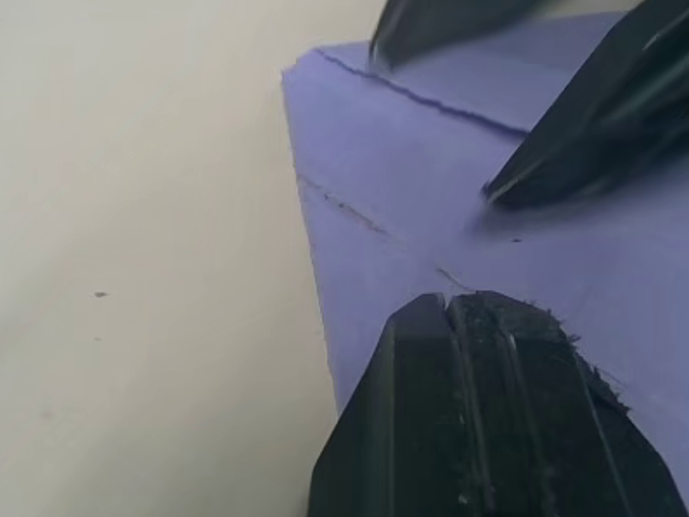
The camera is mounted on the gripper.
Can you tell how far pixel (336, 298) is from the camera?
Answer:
4.1 inches
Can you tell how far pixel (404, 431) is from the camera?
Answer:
2.4 inches
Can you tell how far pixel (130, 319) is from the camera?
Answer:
4.3 inches
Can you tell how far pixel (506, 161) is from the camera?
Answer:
4.4 inches
